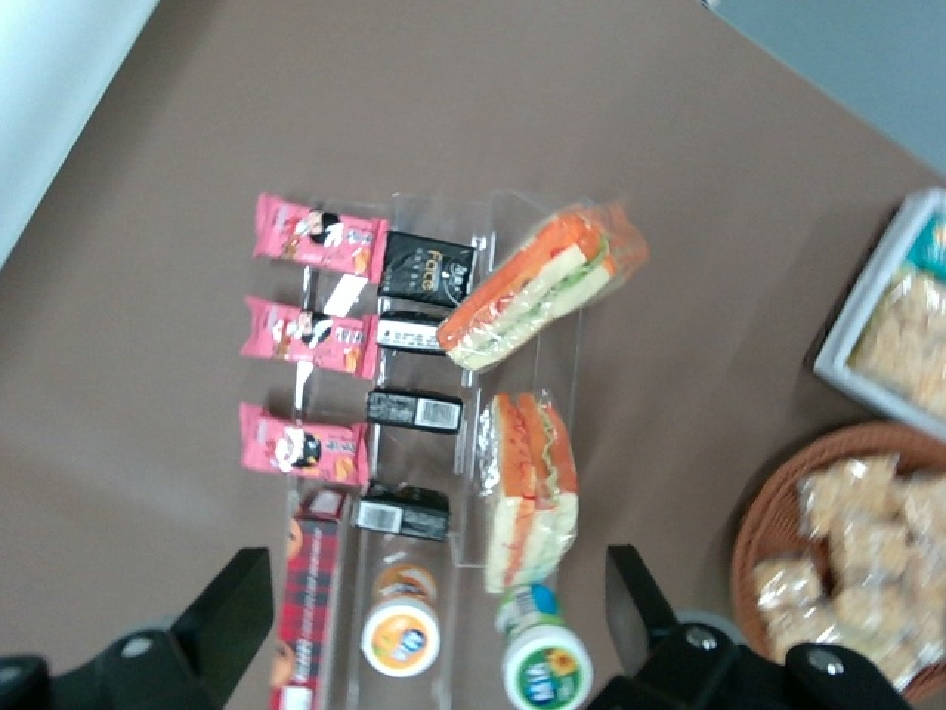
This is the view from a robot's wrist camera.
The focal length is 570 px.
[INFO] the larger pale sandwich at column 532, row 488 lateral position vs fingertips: Right by 4.1 centimeters
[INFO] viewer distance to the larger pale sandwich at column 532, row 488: 34.0 centimeters
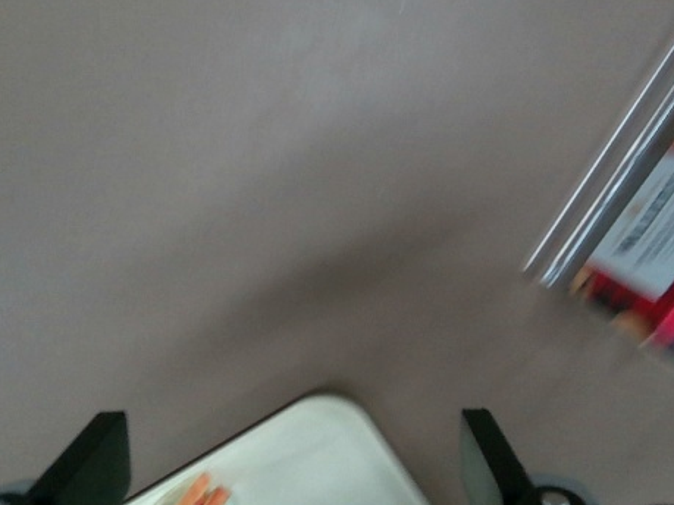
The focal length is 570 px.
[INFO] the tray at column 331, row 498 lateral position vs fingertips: Right by 0.6 centimeters
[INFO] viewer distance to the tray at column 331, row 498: 38.3 centimeters
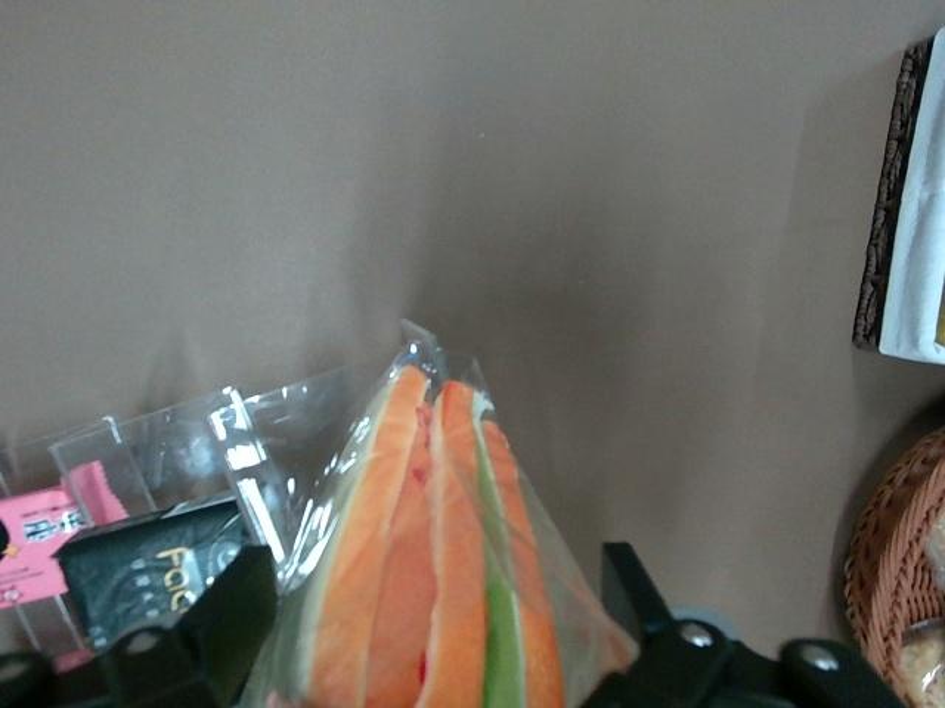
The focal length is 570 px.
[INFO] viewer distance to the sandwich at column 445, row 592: 13.7 centimeters
